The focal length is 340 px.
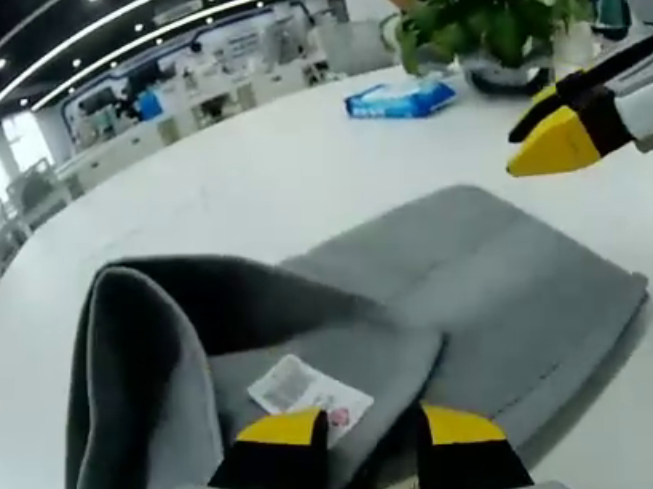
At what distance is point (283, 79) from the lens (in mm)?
2505

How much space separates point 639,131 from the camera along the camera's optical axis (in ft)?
0.30

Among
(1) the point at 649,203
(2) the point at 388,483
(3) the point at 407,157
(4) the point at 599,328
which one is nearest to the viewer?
(2) the point at 388,483

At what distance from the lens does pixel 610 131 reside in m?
0.10

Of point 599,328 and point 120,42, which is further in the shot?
point 120,42

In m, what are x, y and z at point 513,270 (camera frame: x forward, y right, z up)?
(0.169, 0.104, -0.014)

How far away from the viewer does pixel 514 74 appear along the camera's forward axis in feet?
1.46

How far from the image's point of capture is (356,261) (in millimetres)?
212

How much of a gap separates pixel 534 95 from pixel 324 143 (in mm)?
380

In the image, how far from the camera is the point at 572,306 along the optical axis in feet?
0.46

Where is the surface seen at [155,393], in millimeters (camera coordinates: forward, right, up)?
(140, -86, -71)

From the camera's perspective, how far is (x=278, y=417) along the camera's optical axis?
0.323ft

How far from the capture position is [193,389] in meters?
0.13

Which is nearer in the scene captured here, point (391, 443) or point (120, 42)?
point (391, 443)

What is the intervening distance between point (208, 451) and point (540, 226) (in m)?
0.23

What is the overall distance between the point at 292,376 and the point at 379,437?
4.9 cm

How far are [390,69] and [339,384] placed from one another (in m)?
1.10
